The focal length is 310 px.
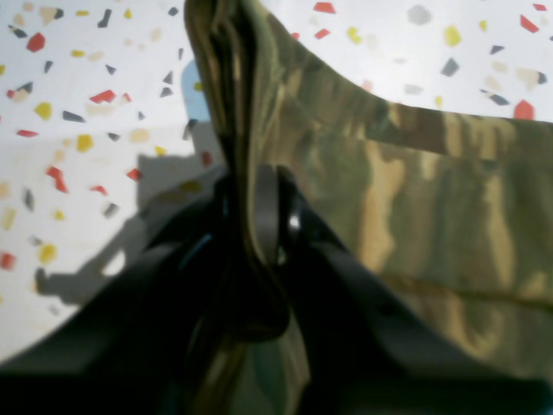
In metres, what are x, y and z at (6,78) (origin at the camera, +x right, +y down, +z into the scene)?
(-0.184, -0.088, 0.198)

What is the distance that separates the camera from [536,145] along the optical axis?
7.23 inches

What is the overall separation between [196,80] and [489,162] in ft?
0.58

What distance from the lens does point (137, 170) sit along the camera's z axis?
18.6 centimetres

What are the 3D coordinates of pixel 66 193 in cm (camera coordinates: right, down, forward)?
(-13.0, -0.8, 18.3)

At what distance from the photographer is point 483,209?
175mm

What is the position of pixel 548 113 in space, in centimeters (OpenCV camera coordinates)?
(15.6, -5.4, 19.1)

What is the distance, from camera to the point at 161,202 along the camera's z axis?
0.18 meters

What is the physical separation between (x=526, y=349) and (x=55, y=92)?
311 millimetres

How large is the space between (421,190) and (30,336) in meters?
0.24

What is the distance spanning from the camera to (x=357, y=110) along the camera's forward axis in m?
0.18

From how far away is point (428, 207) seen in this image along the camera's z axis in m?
0.17

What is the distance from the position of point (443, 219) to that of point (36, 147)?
0.810 feet

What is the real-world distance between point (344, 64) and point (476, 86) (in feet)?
0.26

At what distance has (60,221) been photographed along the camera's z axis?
180mm

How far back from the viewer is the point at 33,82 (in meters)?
0.20

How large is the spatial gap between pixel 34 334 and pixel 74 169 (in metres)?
0.10

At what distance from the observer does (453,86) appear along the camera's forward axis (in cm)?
19.5
